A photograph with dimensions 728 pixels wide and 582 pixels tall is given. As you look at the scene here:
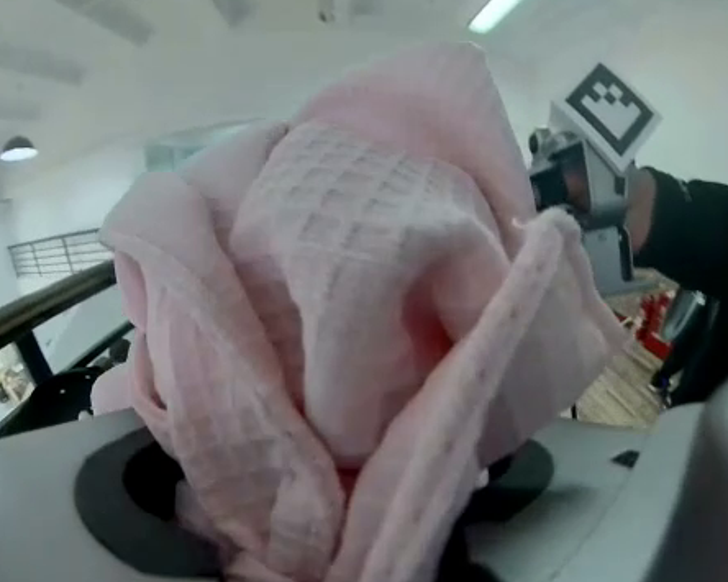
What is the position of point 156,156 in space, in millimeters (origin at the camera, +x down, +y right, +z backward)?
(-2559, -3855, -3278)

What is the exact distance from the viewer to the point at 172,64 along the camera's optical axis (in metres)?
1.949

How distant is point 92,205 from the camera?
2460 mm

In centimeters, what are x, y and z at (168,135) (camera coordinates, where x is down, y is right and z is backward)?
(-216.3, -263.4, -236.3)

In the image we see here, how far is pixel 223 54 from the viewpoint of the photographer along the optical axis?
6.887ft

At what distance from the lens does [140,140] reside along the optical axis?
7.407 ft

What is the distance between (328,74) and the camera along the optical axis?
2512 mm

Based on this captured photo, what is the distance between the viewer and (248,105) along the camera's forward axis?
2469mm

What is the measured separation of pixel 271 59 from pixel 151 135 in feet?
6.537

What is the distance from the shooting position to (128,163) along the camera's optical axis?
243.6 cm

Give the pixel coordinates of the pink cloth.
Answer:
[351,351]

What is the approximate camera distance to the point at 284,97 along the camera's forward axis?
8.285 feet

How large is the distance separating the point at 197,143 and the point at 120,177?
68.32 inches

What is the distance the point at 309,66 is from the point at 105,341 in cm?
362.5
